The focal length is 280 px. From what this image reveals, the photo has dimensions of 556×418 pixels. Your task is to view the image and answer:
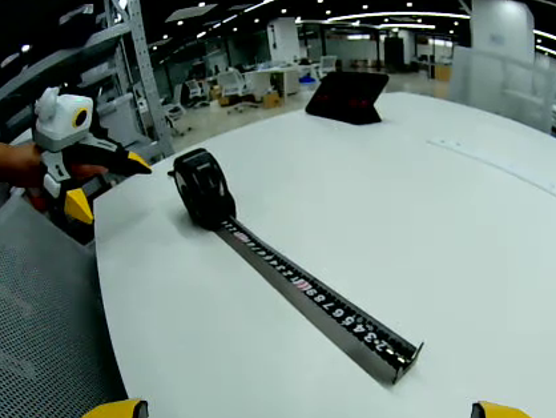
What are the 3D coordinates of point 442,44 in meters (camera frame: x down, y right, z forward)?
(-3.747, 3.257, 4.539)

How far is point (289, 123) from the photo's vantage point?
69.9 centimetres

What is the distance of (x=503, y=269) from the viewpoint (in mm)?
185

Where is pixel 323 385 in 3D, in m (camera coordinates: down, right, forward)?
(0.105, 0.026, 0.144)

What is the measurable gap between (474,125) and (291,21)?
6215 millimetres

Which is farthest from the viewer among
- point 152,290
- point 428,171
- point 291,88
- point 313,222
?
point 291,88

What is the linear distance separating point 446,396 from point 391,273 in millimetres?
109

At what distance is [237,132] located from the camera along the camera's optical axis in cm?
71.3

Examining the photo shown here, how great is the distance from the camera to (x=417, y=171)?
1.194ft

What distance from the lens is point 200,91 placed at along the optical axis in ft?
17.60

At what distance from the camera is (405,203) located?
295 mm

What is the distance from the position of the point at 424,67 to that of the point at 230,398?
690.1 cm

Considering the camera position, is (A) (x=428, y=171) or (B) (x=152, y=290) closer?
(B) (x=152, y=290)

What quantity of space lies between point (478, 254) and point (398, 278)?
0.09 m

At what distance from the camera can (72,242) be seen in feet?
1.09

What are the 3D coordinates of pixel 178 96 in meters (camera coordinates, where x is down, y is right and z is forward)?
(-2.426, -2.093, 5.368)

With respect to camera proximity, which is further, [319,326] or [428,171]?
[428,171]

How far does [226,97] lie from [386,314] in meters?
5.21

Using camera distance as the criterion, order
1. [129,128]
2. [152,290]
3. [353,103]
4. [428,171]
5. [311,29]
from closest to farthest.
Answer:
[152,290]
[428,171]
[353,103]
[129,128]
[311,29]

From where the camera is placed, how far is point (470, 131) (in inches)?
20.14

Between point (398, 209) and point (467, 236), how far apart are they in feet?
0.27

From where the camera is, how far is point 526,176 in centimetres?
31.4

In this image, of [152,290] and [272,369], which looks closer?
[272,369]
